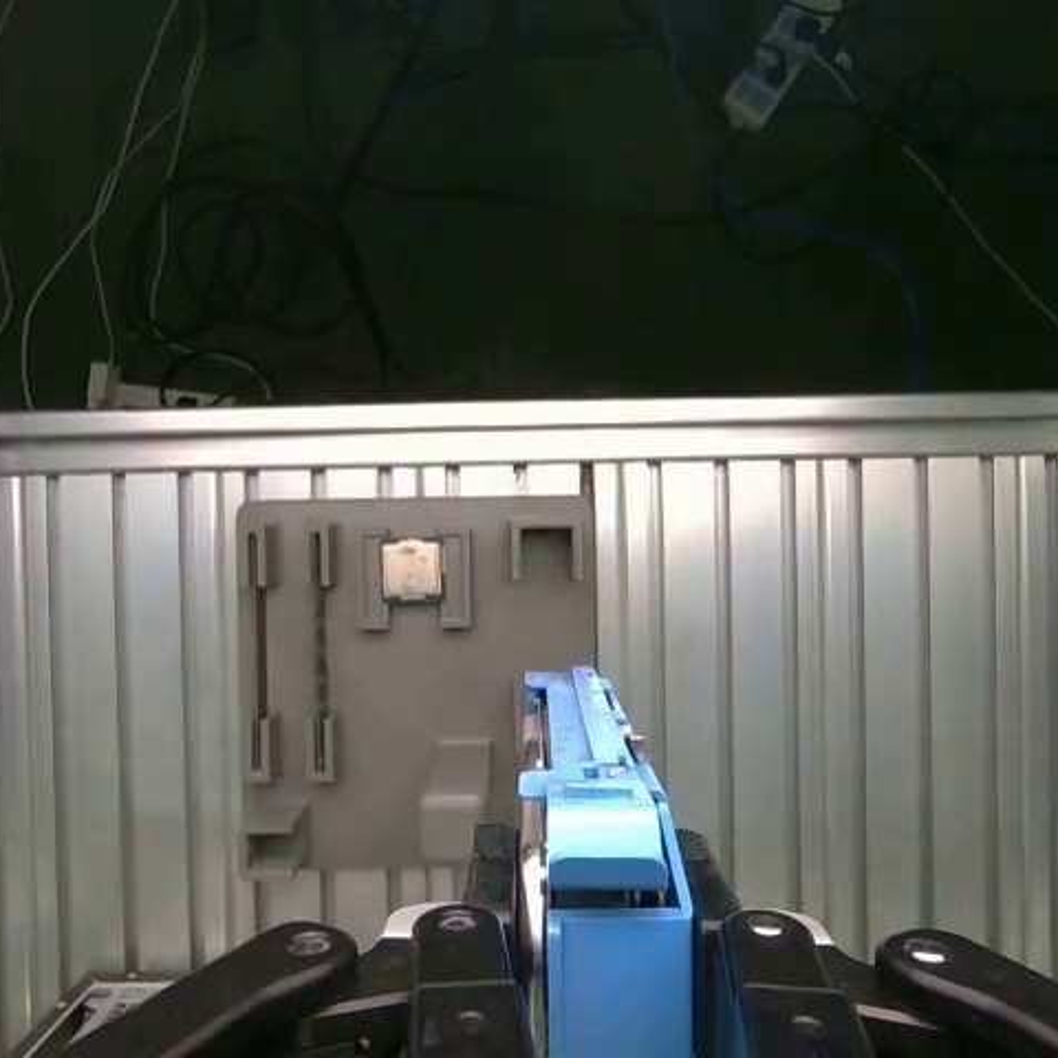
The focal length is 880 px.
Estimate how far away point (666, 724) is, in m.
0.521
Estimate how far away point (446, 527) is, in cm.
50.5
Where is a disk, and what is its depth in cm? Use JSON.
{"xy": [585, 750], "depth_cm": 17.4}
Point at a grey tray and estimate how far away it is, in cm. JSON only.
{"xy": [470, 684], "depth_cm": 51.1}
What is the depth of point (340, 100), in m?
1.337
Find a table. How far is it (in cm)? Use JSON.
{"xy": [911, 662], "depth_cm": 52.2}
